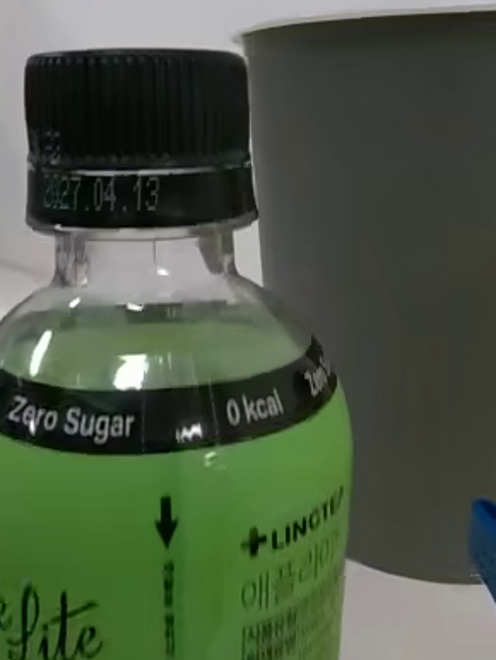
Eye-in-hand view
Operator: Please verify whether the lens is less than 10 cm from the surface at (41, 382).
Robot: yes
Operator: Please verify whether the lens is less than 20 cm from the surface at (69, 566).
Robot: yes
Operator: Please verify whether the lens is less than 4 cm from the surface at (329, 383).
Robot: no
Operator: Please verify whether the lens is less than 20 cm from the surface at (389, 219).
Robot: no
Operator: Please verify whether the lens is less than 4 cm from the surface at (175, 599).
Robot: no
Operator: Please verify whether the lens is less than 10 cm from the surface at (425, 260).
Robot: no
